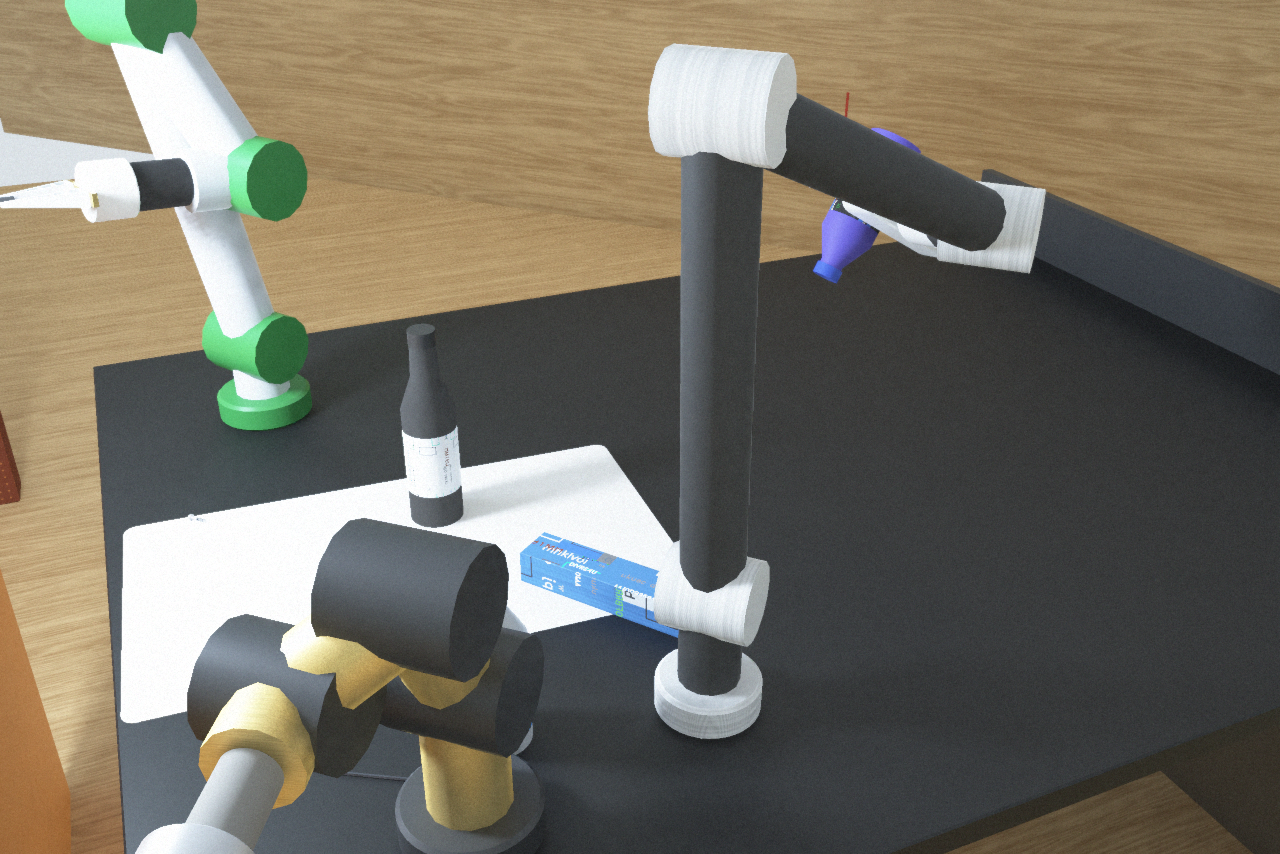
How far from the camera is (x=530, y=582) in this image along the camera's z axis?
1.23m

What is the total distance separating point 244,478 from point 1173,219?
334.5 cm

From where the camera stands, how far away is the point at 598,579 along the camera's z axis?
3.855ft

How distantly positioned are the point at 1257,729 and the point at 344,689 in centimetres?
83.3

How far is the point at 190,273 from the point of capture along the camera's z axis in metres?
4.11

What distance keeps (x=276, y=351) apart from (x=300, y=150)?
389.5 cm

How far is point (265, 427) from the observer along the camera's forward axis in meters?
1.51

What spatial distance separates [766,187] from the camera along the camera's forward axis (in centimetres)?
431.2

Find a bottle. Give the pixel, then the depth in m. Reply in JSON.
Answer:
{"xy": [430, 436], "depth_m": 1.265}

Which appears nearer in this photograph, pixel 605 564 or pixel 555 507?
pixel 605 564

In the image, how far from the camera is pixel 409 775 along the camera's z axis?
3.252 feet

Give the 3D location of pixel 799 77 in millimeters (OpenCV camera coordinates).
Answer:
(557, -1220, 4085)

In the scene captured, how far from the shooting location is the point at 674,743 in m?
1.03

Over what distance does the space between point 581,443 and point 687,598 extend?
21.31 inches

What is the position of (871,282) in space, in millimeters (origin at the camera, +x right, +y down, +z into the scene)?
(393, -246, 1988)

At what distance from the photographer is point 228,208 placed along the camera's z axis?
132.4cm

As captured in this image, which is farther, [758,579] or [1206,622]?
[1206,622]

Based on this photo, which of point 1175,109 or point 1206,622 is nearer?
point 1206,622

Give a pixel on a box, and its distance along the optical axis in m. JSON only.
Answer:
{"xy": [593, 578], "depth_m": 1.177}
